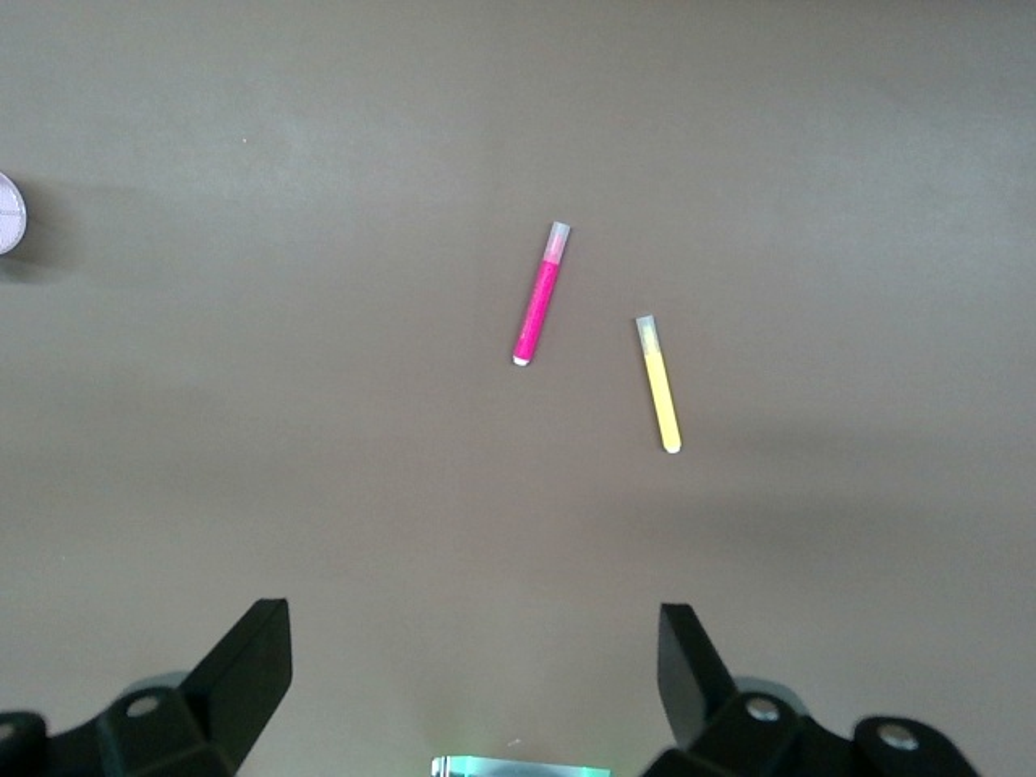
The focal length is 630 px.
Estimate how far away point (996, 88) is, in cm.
53.0
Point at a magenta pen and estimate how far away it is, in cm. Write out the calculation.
Location: (559, 233)
Opposite edges: (519, 365), (563, 224)
Apparent span = √((563 - 519)² + (365 - 224)²) = 148 px
True span ≈ 13.4 cm
Distance from the camera = focal length · true span / apparent span = 630 · 13.4 / 148 = 57.0 cm
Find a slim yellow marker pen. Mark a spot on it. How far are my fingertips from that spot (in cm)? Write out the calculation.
Where the fingertips would meet: pixel (480, 619), depth ≈ 16.4 cm
Slim yellow marker pen: pixel (645, 324), depth ≈ 57.7 cm
Forward = object depth - fingertip depth = 57.7 - 16.4 = 41.3 cm
Right of the fingertips ≈ 12.4 cm
Down from the fingertips ≈ -12.1 cm
Distance = √(forward² + right² + down²) = √(41.3² + 12.4² + (-12.1)²) = 44.8 cm
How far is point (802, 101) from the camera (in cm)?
53.8
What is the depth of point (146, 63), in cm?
55.1
